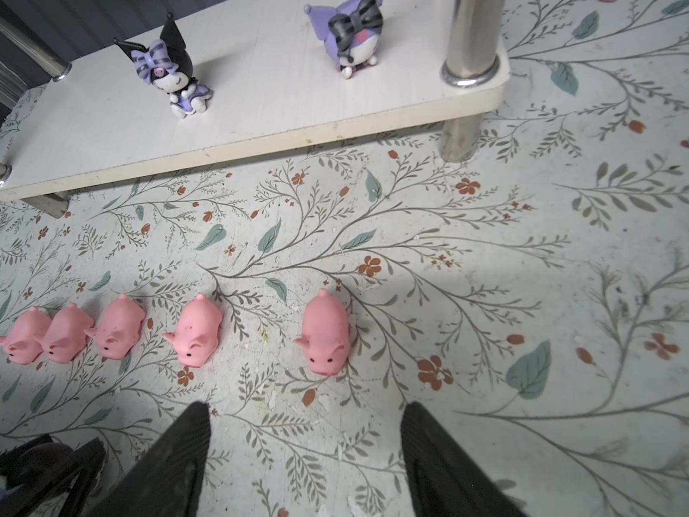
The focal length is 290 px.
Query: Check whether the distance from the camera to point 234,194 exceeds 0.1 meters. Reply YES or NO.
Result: YES
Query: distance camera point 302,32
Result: 0.235 meters
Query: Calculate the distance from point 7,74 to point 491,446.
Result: 0.967 meters
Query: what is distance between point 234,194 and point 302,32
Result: 0.143 meters
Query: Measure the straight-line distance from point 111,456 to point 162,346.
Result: 0.080 meters
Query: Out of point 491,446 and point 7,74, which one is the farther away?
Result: point 7,74
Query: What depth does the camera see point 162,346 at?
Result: 0.226 meters
